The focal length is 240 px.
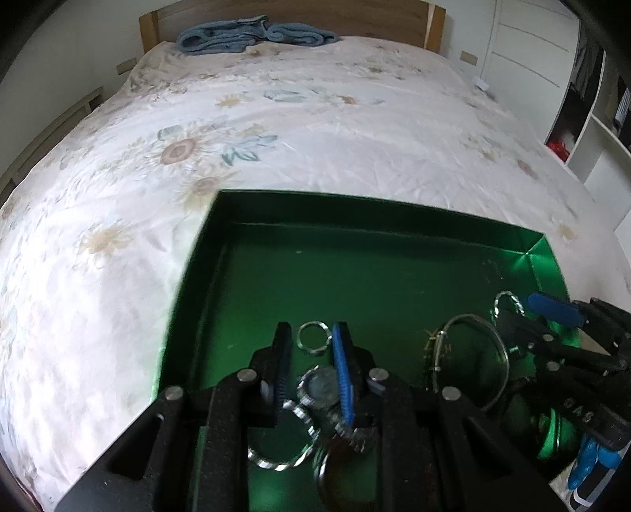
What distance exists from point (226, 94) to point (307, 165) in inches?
13.86

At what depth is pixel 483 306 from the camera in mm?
148

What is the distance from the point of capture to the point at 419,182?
0.719 feet

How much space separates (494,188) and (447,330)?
223 mm

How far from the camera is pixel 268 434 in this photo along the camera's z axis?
0.103 metres

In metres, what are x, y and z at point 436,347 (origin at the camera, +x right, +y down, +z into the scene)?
(0.076, 0.050, 0.128)

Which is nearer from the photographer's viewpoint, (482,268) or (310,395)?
(310,395)

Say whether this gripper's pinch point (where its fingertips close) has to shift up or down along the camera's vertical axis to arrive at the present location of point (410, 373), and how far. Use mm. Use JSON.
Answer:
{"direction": "down", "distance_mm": 29}

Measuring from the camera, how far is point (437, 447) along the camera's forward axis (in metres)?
0.050

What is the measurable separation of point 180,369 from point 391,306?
5.16 inches

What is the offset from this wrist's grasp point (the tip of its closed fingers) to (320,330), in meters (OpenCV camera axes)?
(0.005, 0.003, 0.008)

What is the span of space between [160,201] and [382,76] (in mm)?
705

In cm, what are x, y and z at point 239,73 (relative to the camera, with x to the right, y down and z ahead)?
(-21.8, -57.5, 53.2)

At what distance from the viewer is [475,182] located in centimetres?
23.3

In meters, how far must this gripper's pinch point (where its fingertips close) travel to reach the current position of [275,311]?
0.027

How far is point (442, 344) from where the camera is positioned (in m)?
0.132

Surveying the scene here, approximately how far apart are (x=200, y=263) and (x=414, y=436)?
0.436 feet

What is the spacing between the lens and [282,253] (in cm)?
16.6

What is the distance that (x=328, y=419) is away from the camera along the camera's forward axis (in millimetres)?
102

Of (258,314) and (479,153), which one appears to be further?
(479,153)

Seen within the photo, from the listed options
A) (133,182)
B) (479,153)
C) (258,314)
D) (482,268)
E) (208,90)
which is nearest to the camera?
(258,314)

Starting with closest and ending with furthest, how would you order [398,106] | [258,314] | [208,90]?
[258,314], [398,106], [208,90]

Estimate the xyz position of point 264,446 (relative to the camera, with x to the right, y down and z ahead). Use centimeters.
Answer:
(-2.5, 9.4, 9.9)

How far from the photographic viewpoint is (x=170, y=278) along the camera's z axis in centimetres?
15.2

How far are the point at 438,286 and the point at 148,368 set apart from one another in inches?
8.01

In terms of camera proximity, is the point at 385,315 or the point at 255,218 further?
the point at 255,218

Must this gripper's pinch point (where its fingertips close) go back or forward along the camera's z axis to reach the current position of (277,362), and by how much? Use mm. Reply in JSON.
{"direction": "back", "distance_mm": 43}
